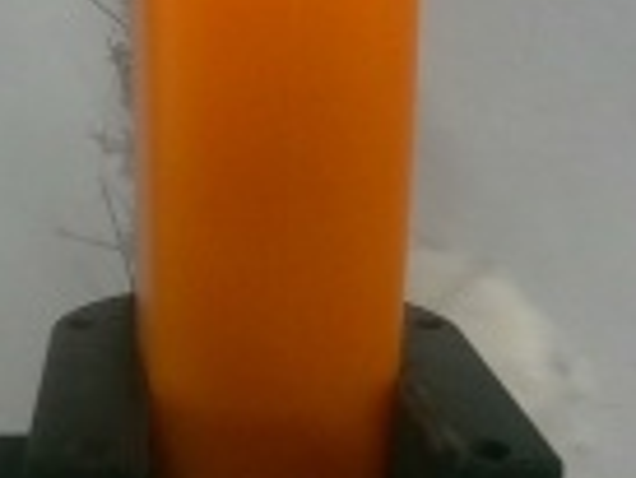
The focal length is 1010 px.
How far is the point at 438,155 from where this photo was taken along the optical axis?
15.9cm

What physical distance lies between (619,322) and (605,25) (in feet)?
0.143

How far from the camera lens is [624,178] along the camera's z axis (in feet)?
0.504

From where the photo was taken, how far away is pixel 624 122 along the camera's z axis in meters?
0.155

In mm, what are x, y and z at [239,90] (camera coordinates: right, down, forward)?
(-6, -12, 81)

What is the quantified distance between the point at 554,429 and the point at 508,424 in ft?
0.219

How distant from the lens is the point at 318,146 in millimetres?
82

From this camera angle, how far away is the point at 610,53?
0.516 feet

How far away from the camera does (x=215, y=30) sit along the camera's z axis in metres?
0.080

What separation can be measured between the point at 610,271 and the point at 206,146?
8.7 cm

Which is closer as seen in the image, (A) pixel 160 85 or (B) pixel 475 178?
(A) pixel 160 85

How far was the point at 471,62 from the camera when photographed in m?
0.160

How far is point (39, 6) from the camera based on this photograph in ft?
0.575

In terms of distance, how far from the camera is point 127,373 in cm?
9.0

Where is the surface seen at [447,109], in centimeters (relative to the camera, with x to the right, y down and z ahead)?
(1.9, -1.9, 16.0)

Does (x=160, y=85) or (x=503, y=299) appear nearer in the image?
(x=160, y=85)

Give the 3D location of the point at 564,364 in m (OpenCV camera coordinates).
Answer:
(0.034, 0.018, 0.149)
